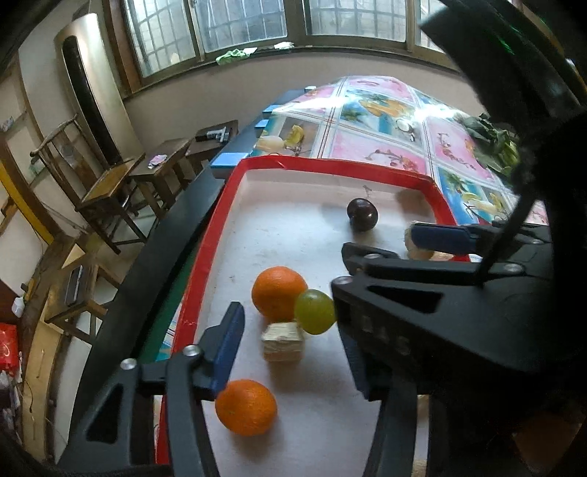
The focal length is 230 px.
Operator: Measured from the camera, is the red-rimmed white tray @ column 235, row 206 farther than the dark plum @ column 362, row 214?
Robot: Yep
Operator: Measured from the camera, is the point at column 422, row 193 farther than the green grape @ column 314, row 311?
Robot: Yep
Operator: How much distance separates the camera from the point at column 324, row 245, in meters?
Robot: 0.174 m
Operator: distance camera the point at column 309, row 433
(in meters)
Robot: 0.100 m
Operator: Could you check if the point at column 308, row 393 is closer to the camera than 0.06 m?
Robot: Nope
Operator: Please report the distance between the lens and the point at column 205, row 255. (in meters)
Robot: 0.150 m
